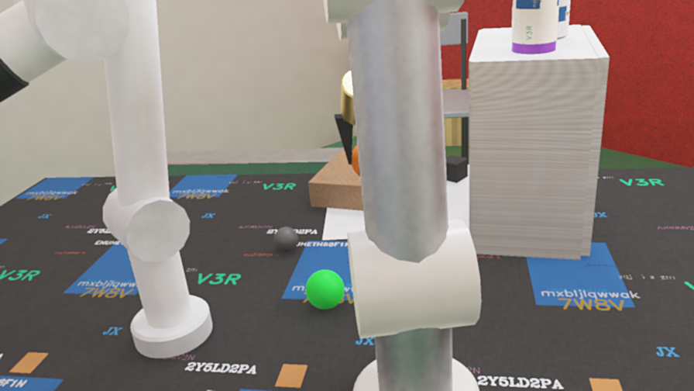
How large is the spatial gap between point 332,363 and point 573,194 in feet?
1.445

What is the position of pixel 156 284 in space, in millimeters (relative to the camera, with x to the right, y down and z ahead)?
(-249, 116, 767)

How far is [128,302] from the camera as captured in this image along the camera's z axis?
92.5cm

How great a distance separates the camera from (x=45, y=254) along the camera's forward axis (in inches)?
43.37

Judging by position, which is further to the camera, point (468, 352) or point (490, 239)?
point (490, 239)

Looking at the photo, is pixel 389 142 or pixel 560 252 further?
pixel 560 252

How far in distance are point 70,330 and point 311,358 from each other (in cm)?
38.0

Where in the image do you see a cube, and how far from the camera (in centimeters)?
[456,168], 122.0 centimeters

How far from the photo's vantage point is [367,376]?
0.676m

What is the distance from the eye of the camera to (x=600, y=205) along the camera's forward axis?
1087 mm

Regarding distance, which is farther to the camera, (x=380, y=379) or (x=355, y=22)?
(x=380, y=379)

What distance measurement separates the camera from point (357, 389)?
659mm

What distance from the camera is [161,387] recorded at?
29.16 inches

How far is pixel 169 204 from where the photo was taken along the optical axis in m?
0.728

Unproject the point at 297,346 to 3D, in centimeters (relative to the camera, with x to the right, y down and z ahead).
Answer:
(-6.7, 20.3, 79.2)

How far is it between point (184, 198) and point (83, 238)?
22.6cm

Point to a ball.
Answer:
[286,239]

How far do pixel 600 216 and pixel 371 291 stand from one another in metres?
0.670

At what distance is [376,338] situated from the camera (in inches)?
24.07
